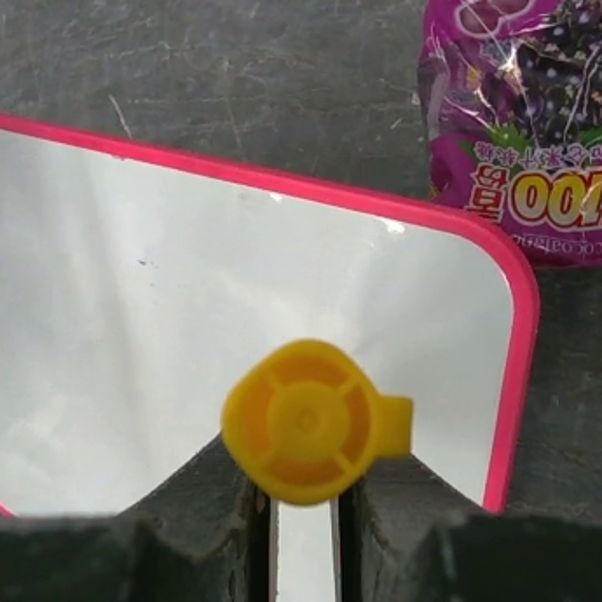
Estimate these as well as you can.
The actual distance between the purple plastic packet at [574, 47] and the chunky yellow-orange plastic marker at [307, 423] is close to twenty-seven centimetres.
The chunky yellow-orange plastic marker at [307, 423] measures two centimetres across.
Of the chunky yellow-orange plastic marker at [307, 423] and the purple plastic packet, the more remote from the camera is the purple plastic packet.
